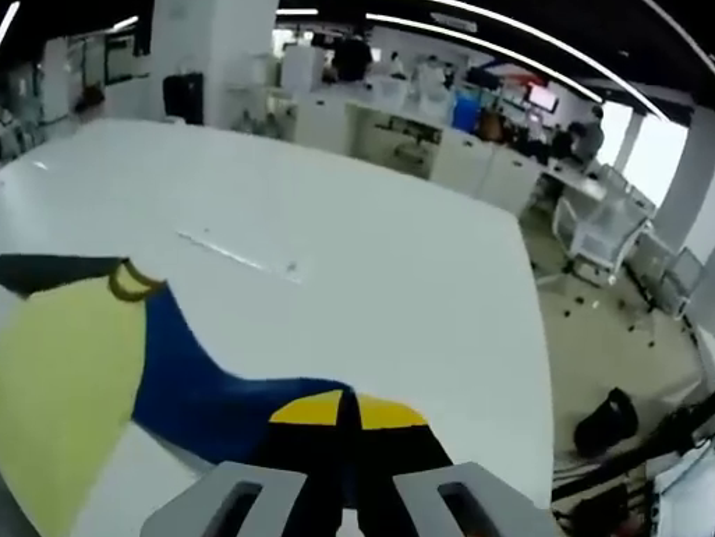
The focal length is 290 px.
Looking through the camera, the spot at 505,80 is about 476.2 centimetres away.
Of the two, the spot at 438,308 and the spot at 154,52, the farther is the spot at 154,52.
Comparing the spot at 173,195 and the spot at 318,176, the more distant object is the spot at 318,176.
